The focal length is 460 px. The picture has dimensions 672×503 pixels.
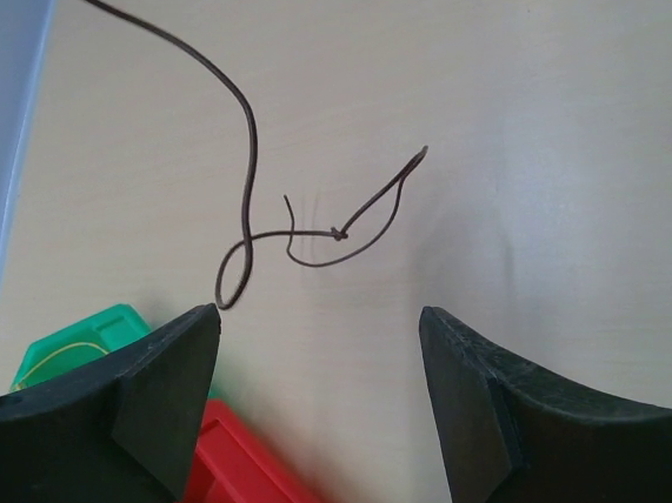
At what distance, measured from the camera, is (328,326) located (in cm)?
27.1

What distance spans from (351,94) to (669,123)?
0.17 meters

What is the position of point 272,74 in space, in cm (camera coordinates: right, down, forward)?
(-4.7, -13.2, 34.5)

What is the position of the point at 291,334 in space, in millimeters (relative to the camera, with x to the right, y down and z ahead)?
(-28, 52, 285)

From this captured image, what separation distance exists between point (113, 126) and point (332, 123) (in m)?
0.27

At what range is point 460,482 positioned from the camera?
101 millimetres

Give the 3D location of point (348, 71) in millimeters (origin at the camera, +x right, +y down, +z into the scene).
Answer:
(8, -119, 305)

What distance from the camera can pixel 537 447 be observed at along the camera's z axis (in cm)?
6.2

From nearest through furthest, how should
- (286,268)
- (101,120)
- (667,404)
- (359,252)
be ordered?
(667,404)
(359,252)
(286,268)
(101,120)

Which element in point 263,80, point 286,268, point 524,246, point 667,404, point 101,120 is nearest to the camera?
point 667,404

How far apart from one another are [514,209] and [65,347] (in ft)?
0.97

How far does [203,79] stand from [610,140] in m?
0.31

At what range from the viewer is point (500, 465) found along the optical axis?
76 mm

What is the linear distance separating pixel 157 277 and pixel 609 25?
33.9cm

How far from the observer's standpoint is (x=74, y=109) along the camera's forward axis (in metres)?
0.51

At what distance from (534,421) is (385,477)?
0.19 m

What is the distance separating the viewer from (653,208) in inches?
7.68

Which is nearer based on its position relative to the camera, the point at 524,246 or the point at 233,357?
the point at 524,246

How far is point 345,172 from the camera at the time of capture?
0.947 feet

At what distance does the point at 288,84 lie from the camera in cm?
33.3

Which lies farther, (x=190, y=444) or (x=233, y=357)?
(x=233, y=357)

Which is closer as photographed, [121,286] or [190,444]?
[190,444]

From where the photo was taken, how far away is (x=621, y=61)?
21.5cm
